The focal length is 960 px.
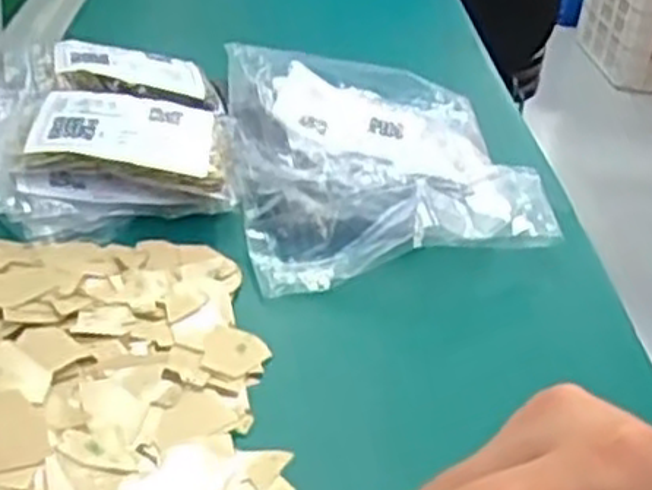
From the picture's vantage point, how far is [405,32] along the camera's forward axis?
1171 millimetres

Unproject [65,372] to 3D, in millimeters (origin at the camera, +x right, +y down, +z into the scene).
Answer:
(-91, 44, 347)

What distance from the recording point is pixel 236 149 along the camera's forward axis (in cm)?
48.3

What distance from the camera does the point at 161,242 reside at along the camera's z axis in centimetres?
43.5

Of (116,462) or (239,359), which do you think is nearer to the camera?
(116,462)

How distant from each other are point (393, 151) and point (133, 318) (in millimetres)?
184

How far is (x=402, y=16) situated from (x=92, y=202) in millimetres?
806

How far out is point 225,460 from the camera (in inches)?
13.05

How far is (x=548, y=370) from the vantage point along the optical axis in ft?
1.306

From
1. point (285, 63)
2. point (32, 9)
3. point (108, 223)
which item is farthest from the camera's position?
point (32, 9)

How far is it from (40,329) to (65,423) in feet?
0.147

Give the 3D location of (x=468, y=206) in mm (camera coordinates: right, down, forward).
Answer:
(67, -18, 447)

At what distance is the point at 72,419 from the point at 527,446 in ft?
0.621

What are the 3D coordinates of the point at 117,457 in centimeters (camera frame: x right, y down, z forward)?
(-6.7, 6.8, 32.4)

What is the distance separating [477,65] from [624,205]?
4.259 ft

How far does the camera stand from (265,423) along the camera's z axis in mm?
351

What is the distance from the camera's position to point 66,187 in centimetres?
42.9

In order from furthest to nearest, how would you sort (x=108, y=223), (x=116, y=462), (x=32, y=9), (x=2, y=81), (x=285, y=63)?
1. (x=32, y=9)
2. (x=285, y=63)
3. (x=2, y=81)
4. (x=108, y=223)
5. (x=116, y=462)

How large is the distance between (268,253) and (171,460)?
12.5cm

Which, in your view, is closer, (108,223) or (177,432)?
(177,432)

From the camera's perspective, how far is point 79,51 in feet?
1.704

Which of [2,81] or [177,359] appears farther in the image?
[2,81]

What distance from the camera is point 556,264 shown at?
445 millimetres
